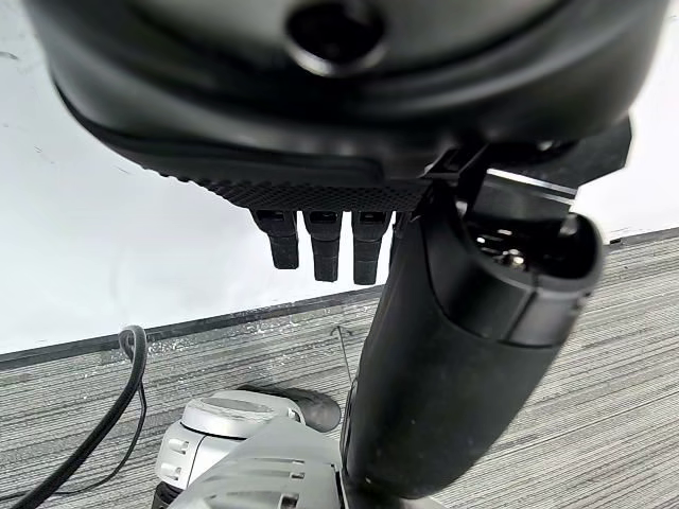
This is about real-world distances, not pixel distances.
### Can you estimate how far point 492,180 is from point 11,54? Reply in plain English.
Taking depth into account, point 11,54 and point 492,180 are 0.335 metres apart.

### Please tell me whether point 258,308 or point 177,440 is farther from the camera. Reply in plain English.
Of point 258,308 and point 177,440, the one farther from the camera is point 258,308.

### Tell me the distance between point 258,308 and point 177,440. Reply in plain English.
Measured in 3D, the distance from point 258,308 to point 177,440 is 0.304 metres.

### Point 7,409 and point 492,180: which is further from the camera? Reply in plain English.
Out of point 7,409 and point 492,180, the one further from the camera is point 7,409.

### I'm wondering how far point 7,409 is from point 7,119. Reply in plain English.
The real-world distance between point 7,119 and point 7,409 is approximately 0.525 metres.

